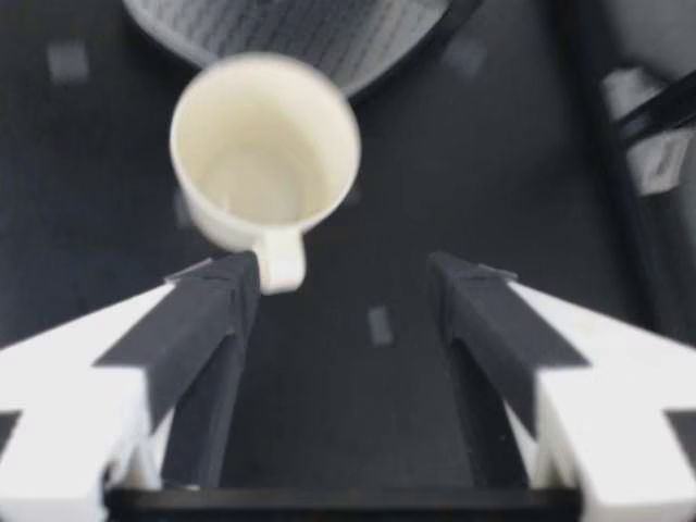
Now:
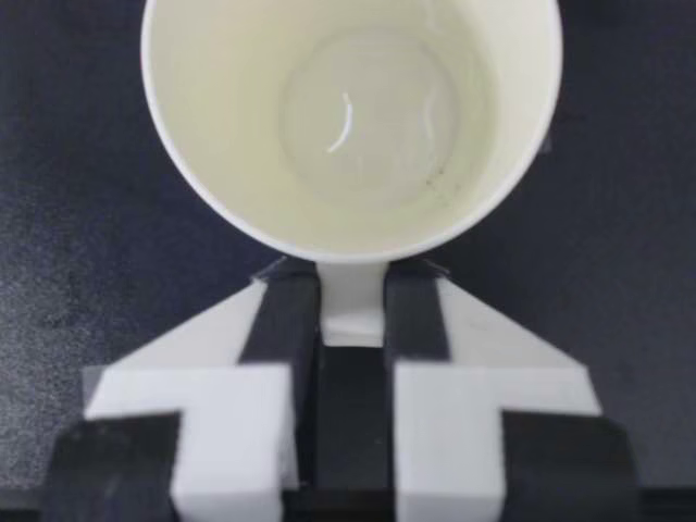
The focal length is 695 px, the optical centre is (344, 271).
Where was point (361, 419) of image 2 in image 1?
[278, 355]
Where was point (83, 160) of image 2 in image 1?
[81, 214]
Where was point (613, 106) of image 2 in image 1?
[390, 162]
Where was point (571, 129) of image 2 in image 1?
[370, 176]
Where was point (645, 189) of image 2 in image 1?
[413, 204]
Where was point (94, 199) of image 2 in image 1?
[90, 238]
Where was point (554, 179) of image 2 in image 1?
[366, 203]
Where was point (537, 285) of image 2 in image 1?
[367, 262]
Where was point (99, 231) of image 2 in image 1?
[96, 258]
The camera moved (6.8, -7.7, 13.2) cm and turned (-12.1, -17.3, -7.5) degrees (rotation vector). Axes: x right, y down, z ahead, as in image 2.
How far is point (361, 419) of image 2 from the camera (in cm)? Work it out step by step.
Same point in image 1: (278, 355)
Lens distortion: small
Corrected for the turn = (278, 355) rotated by (12.1, 17.3, 7.5) degrees = (489, 212)
Parallax in y = 212 - 419 = -207 px
Pixels from centre = 212 - 271 = -59 px
Depth = (focal length * move down - pixels from centre * move ahead) / parallax = (695 * (-7.7) - (-59) * 13.2) / (-207) = (-5351.5 - (-778.8)) / (-207) = -4572.7 / (-207) = 22.1 cm
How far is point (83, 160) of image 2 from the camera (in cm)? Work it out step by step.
Same point in image 1: (81, 214)
Lens distortion: small
Corrected for the turn = (81, 214) rotated by (12.1, 17.3, 7.5) degrees = (315, 49)
Parallax in x = 315 - 83 = 232 px
Pixels from centre = 315 - 344 = -29 px
Depth = (focal length * move right - pixels from centre * move ahead) / parallax = (695 * 6.8 - (-29) * 13.2) / 232 = (4726 - (-382.8)) / 232 = 5108.8 / 232 = 22.0 cm
